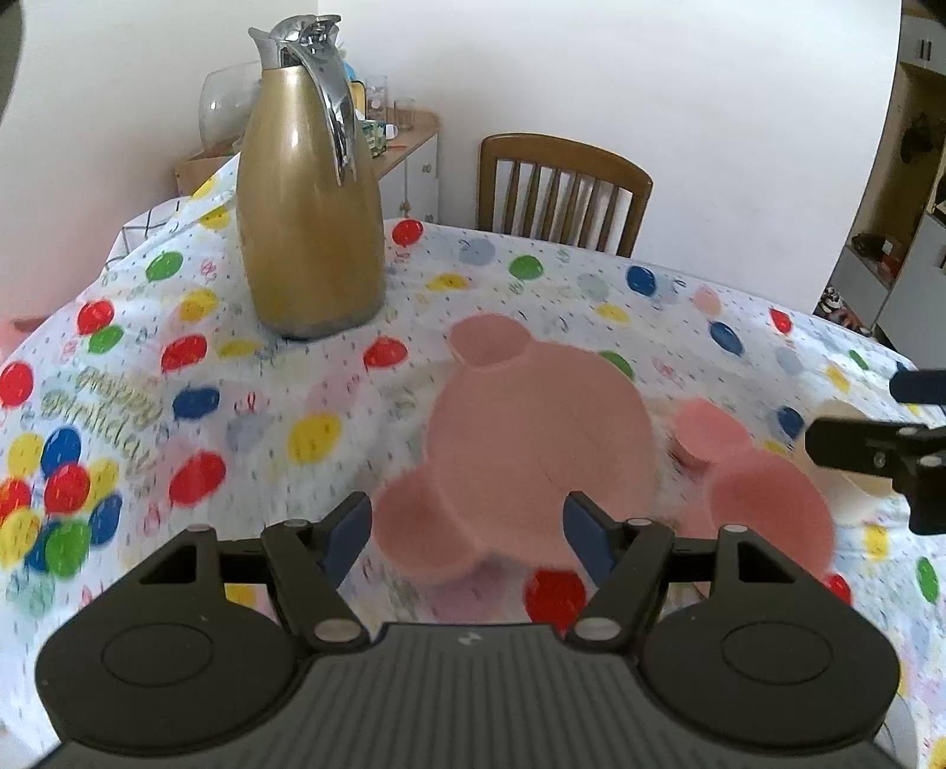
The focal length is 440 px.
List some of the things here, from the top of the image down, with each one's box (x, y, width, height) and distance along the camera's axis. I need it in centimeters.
gold thermos jug: [237, 15, 148, 325], 31.9 cm
drinking glass: [365, 75, 23, 47], 96.3 cm
drinking glass: [394, 98, 22, 33], 99.6 cm
wooden chair: [477, 133, 176, 124], 99.9 cm
white cabinet: [379, 135, 60, 88], 90.8 cm
pink plate: [426, 315, 230, 253], 34.2 cm
pink bowl: [670, 398, 81, 72], 32.2 cm
pink bowl: [679, 448, 155, 131], 26.0 cm
pink bowl: [372, 467, 115, 117], 25.2 cm

